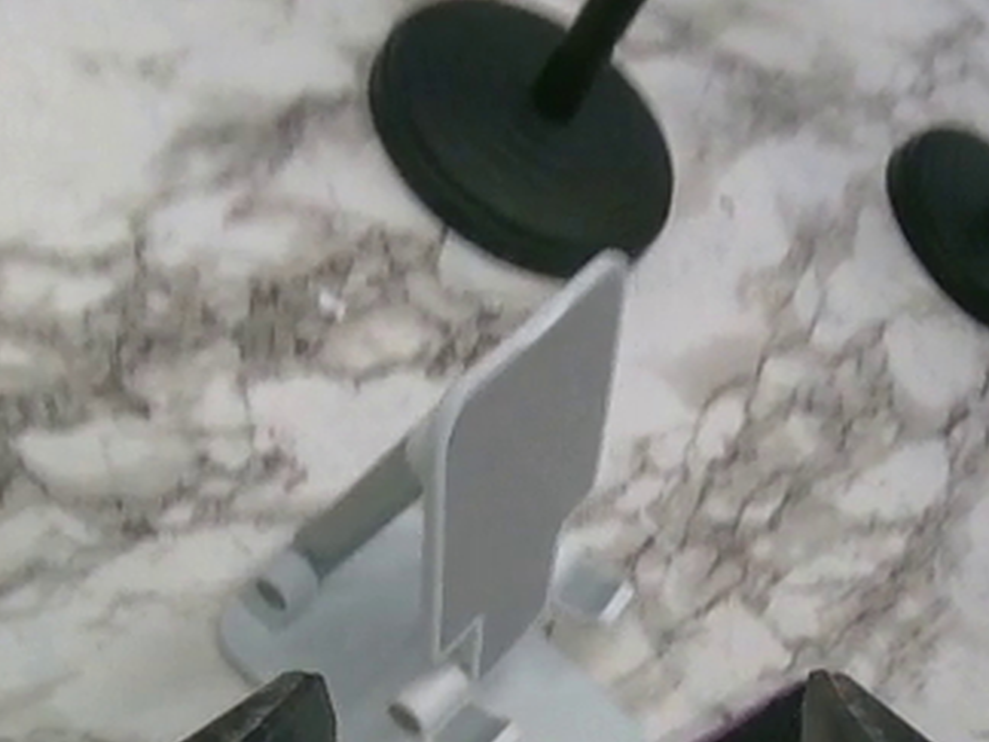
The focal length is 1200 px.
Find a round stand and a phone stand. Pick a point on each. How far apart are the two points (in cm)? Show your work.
Round stand: at (538, 190), depth ≈ 38.7 cm
Phone stand: at (444, 505), depth ≈ 20.8 cm
Difference in the image plane ≈ 10.8 cm
Depth difference = 38.7 - 20.8 = 17.9 cm
Distance = √(difference in the image plane² + depth difference²) = √(10.8² + 17.9²) = 20.9 cm
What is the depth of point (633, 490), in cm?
37.9
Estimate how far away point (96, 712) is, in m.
0.265
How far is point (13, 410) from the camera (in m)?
0.283
